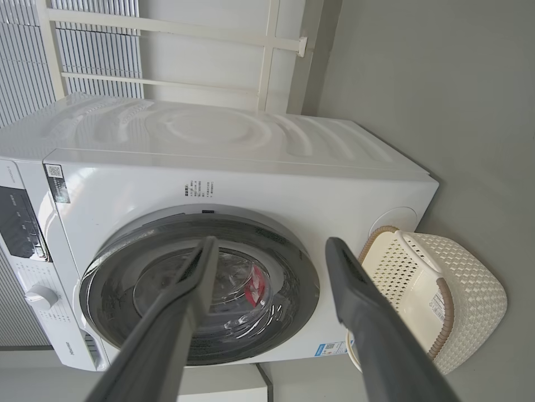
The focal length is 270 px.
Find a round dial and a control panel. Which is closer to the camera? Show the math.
Round dial: pixel (40, 297), depth ≈ 51.7 cm
Control panel: pixel (12, 217), depth ≈ 44.2 cm
Compare the depths: 44.2 < 51.7
Closer: control panel
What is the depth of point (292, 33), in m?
1.103
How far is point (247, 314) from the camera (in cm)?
66.8
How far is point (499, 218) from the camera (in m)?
0.408
